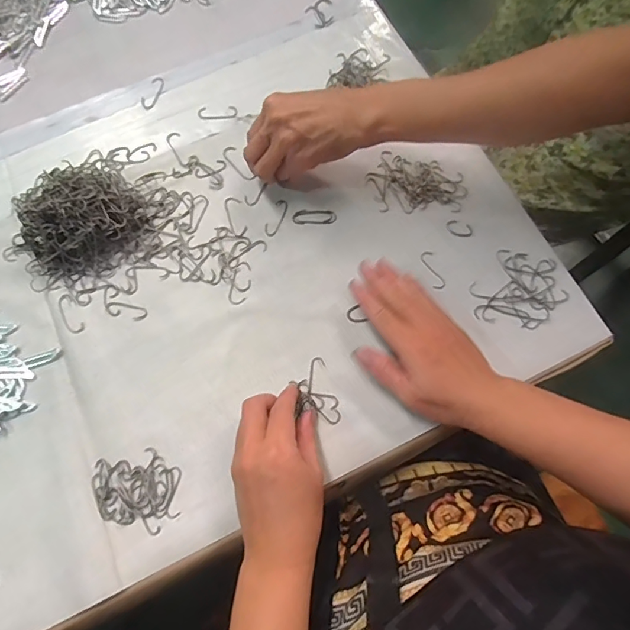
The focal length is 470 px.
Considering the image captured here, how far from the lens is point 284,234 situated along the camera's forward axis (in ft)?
1.523

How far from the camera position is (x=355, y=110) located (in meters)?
0.393

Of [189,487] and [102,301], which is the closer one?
[189,487]

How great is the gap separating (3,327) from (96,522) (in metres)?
0.206

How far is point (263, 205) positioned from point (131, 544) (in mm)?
326

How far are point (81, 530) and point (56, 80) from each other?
1.569ft

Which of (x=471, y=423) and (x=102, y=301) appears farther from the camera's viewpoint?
(x=102, y=301)

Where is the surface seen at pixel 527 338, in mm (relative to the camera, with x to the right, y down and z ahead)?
(194, 21, 430)

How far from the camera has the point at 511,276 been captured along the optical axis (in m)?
0.446

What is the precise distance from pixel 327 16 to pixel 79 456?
53.8 centimetres

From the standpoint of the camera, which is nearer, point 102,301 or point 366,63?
point 102,301

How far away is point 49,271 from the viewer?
455 millimetres

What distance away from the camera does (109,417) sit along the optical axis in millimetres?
421

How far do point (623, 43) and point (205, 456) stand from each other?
444 millimetres

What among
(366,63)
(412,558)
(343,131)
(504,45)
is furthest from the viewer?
(504,45)

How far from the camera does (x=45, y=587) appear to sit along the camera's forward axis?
385 millimetres

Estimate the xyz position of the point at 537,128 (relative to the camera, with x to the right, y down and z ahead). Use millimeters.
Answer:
(176, -147, 364)

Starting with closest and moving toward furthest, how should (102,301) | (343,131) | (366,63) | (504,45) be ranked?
(343,131)
(102,301)
(366,63)
(504,45)

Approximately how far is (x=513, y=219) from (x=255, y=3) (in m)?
0.395

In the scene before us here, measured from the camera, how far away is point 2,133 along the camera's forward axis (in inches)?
20.00

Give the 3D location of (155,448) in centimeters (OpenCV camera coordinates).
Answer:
(-14.0, 11.7, 41.4)

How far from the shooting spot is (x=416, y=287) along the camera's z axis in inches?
16.68

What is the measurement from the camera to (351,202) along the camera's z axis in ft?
1.549
